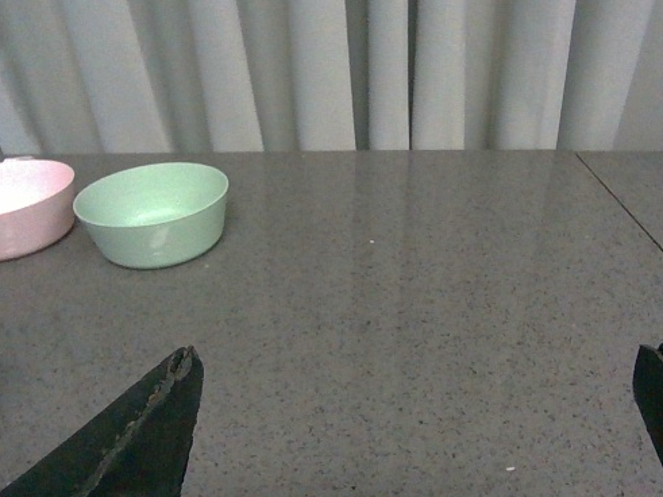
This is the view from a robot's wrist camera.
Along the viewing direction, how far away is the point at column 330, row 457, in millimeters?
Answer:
About 268 millimeters
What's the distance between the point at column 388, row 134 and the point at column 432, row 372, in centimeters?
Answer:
About 36.9 centimeters
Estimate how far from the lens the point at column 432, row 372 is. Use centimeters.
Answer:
About 31.4 centimeters
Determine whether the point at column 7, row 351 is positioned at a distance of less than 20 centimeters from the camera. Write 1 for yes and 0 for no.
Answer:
0
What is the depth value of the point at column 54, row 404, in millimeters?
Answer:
About 307 millimeters
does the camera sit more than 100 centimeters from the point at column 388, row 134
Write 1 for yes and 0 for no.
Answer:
0
